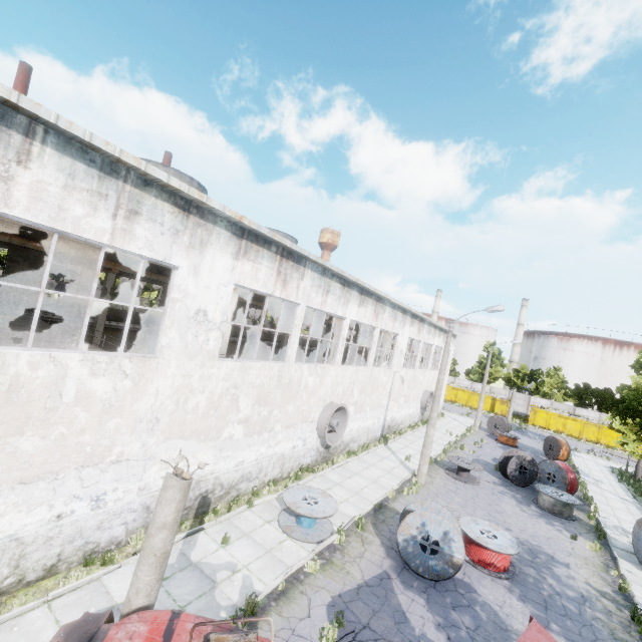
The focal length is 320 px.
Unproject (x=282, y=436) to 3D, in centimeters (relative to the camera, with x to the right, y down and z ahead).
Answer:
(-170, 511, 1416)

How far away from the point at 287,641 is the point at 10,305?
78.0 ft

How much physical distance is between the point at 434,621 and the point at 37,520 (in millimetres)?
10278

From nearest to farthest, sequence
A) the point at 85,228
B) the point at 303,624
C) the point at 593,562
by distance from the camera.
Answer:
1. the point at 85,228
2. the point at 303,624
3. the point at 593,562

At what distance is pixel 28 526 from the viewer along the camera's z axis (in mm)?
7137

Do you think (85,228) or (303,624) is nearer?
(85,228)

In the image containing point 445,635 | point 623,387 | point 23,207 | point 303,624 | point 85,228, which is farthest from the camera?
point 623,387

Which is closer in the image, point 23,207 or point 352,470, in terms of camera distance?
point 23,207

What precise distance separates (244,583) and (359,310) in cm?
1293

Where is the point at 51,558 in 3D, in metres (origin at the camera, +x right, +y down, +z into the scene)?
(-6.38, 5.62, 7.60)

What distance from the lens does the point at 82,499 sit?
7953mm

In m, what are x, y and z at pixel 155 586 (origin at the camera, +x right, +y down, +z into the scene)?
(-2.30, 3.70, 4.48)

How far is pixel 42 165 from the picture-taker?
6.40 metres

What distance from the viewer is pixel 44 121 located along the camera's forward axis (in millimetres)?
6145

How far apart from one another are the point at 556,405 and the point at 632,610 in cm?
4792

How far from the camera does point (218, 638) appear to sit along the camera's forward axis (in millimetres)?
3537

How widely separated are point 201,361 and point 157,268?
18727mm

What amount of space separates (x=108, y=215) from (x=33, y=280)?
18.8 meters

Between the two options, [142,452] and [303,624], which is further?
[142,452]

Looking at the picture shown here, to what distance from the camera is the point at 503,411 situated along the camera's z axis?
156ft

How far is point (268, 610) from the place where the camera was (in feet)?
26.2

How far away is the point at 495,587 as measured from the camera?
10570mm

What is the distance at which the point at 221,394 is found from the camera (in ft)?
36.1
